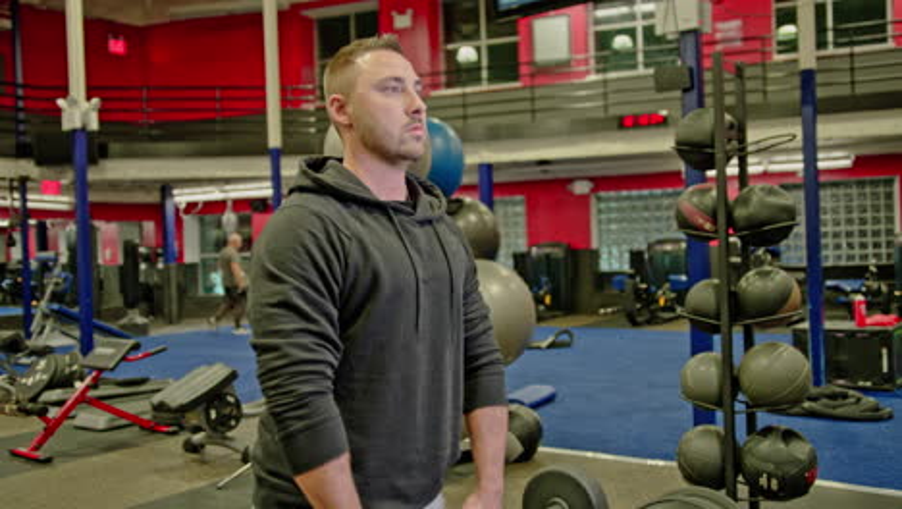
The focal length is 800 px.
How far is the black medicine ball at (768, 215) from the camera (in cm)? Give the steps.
Edges: (730, 215), (797, 215)
True size ~ 25.4 cm
Size in pixels = 797 - 730 = 67 px
Distance = focal length * true size / size in pixels = 800 * 25.4 / 67 = 303.3 cm
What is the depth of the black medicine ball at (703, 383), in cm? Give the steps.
Edges: (703, 352), (703, 407)
True size ~ 21.6 cm
Size in pixels = 407 - 352 = 55 px
Distance = focal length * true size / size in pixels = 800 * 21.6 / 55 = 314.2 cm
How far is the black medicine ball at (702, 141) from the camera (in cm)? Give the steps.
Edges: (705, 107), (705, 171)
True size ~ 25.7 cm
Size in pixels = 171 - 107 = 64 px
Distance = focal length * true size / size in pixels = 800 * 25.7 / 64 = 321.2 cm
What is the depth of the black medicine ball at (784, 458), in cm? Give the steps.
Edges: (741, 463), (817, 463)
True size ~ 28.2 cm
Size in pixels = 817 - 741 = 76 px
Distance = focal length * true size / size in pixels = 800 * 28.2 / 76 = 296.8 cm
